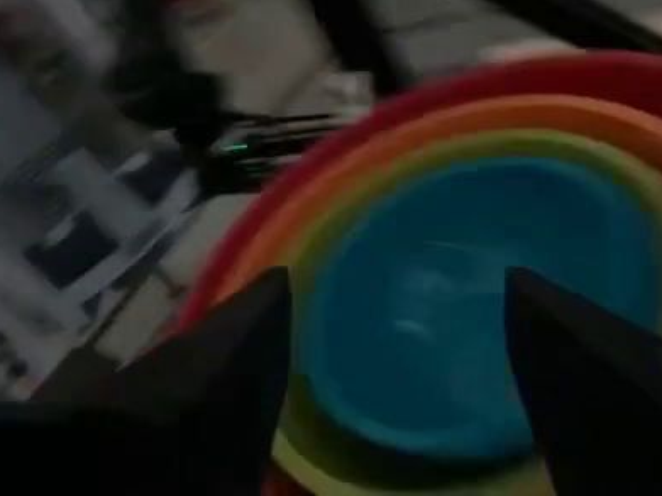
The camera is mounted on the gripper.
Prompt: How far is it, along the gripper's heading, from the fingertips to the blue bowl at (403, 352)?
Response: About 3.2 inches.

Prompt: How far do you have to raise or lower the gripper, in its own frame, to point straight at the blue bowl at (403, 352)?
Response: Down 3.0 inches.

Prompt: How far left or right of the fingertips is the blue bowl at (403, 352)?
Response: Right 0.5 inches.

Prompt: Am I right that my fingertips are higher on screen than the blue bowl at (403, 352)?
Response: Yes.

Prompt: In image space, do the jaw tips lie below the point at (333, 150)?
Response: Yes.

